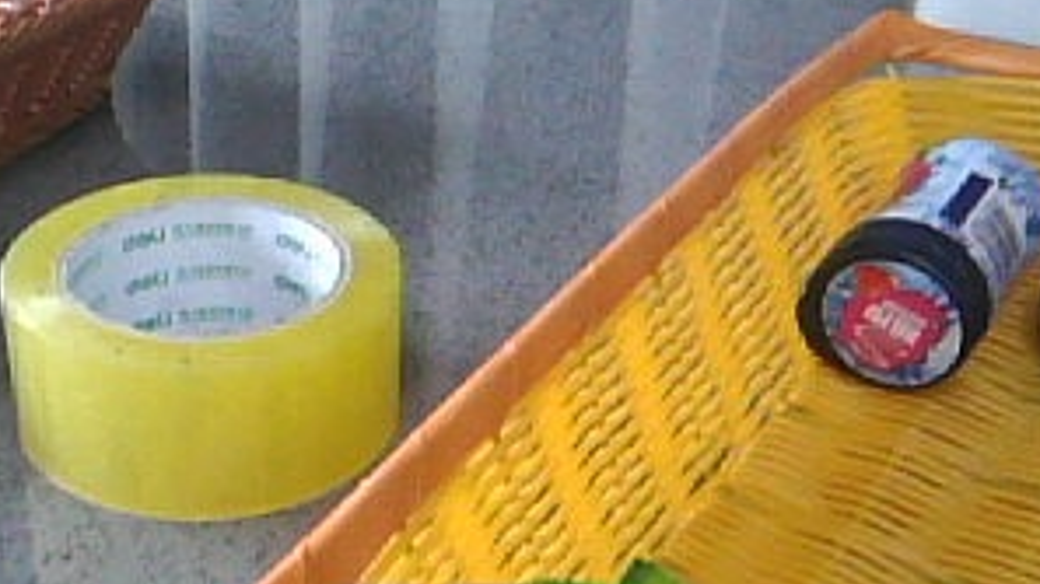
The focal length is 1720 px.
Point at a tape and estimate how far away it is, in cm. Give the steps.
Pixel: (208, 344)
Edges: (8, 347), (397, 347)
Size in pixels = 397 - 8 = 389 px
Actual size: about 10.6 cm
Distance from the camera = focal length * actual size / size in pixels = 1720 * 10.6 / 389 = 46.9 cm
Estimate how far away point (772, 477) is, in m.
0.466
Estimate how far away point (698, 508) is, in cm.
45.1
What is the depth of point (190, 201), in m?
0.527
